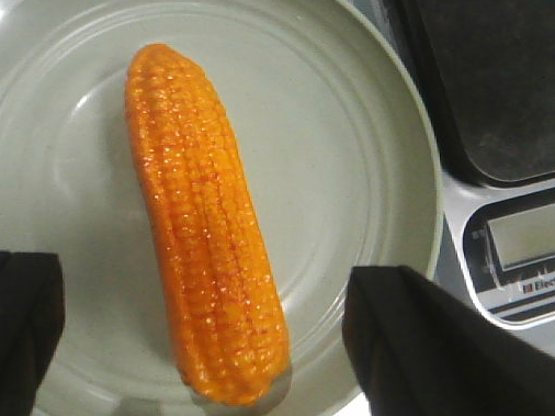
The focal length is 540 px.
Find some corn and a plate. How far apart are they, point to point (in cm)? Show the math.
Corn: pixel (228, 334), depth ≈ 18.0 cm
Plate: pixel (29, 167), depth ≈ 21.7 cm
Offset in the image plane ≈ 9.7 cm
Depth offset = 21.7 - 18.0 = 3.7 cm
Distance = sqrt(offset in the image plane^2 + depth offset^2) = sqrt(9.7^2 + 3.7^2) = 10.4 cm
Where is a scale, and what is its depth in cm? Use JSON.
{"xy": [469, 13], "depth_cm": 22.7}
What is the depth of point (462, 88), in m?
0.219
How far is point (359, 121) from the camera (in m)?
0.239
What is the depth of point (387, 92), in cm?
23.0
